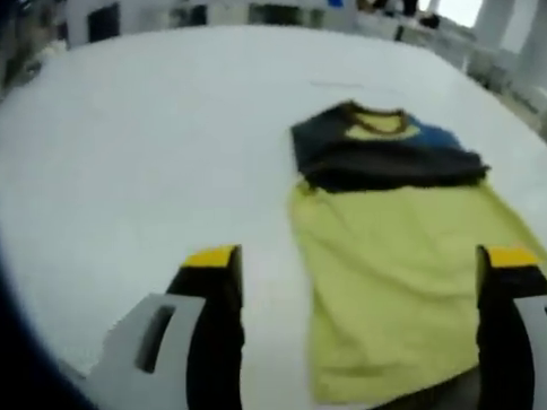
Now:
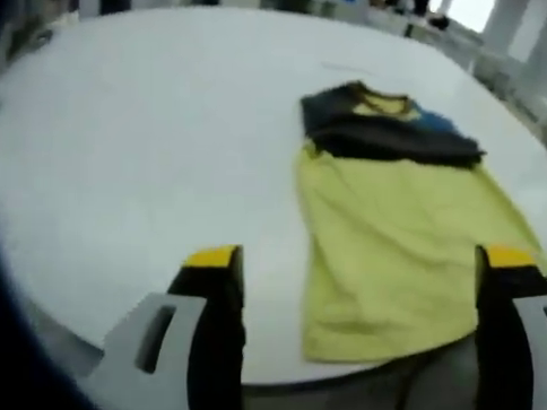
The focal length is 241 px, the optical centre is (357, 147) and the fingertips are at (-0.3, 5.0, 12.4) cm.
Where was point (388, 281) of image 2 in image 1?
[391, 322]
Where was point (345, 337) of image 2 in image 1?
[351, 380]
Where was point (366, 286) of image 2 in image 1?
[369, 329]
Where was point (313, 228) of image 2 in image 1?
[311, 274]
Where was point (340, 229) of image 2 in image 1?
[339, 272]
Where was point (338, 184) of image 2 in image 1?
[335, 224]
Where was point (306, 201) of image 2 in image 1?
[303, 245]
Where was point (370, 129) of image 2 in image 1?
[366, 157]
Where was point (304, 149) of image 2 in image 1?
[297, 187]
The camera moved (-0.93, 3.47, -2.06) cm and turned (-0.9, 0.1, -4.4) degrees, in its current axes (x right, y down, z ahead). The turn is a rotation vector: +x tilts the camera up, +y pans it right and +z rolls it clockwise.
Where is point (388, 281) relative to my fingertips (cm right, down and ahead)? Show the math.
Same point in image 1: (391, 322)
Lens distortion: too large to triangulate
Depth by eye ≈ 19.8 cm
Right of the camera ≈ 2.8 cm
Down from the camera ≈ 12.5 cm
Offset = (right, down, depth) - fingertips = (2.8, 12.5, 19.8) - (-0.3, 5.0, 12.4) = (3.1, 7.5, 7.4) cm
Between the fingers? no
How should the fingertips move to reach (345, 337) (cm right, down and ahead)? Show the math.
Same point in image 1: (351, 380)
Lens distortion: too large to triangulate
Depth by eye ≈ 15.0 cm
Right of the camera ≈ -1.0 cm
Down from the camera ≈ 15.4 cm
Offset = (right, down, depth) - fingertips = (-1.0, 15.4, 15.0) - (-0.3, 5.0, 12.4) = (-0.7, 10.4, 2.6) cm
Between the fingers? no
